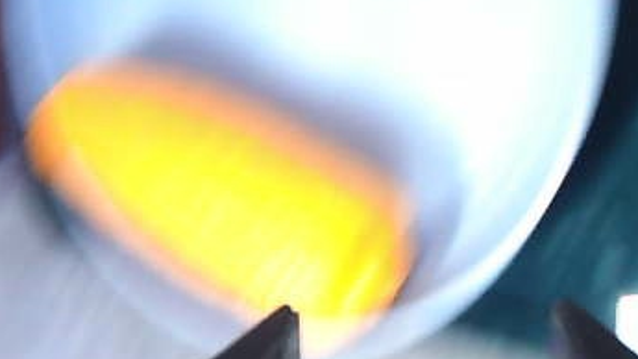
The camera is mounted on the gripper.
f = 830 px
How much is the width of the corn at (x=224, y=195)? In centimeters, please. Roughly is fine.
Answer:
About 6 cm
